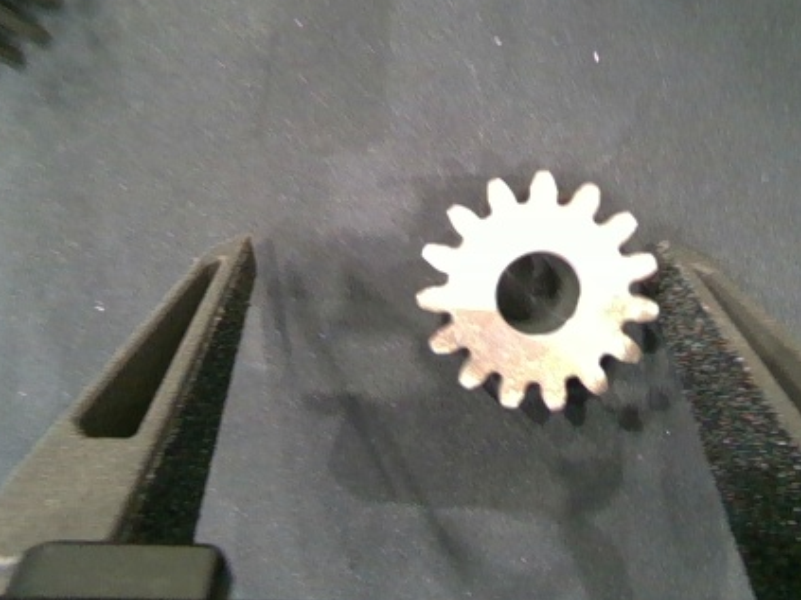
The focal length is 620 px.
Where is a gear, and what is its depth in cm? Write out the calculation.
Pixel: (527, 347)
Opposite edges: (468, 352), (623, 212)
Apparent size = √((623 − 468)² + (352 − 212)²) = 209 px
True size ≈ 3.7 cm
Distance from the camera = focal length × true size ÷ apparent size = 620 × 3.7 ÷ 209 = 11.0 cm
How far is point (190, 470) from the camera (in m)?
0.08
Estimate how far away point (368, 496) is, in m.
0.14
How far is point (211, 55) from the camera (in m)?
0.13
